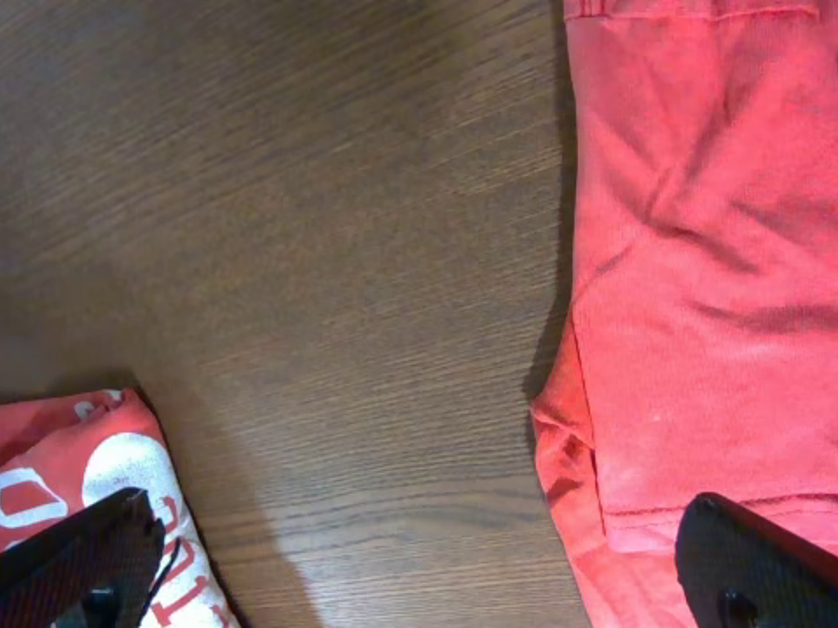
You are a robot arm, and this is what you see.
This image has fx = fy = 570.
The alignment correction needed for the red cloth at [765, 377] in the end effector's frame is 11.8 centimetres right and 2.9 centimetres down.
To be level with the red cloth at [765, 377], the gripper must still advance 9.4 centimetres.
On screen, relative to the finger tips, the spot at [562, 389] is higher.
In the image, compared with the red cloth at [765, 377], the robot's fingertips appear lower.
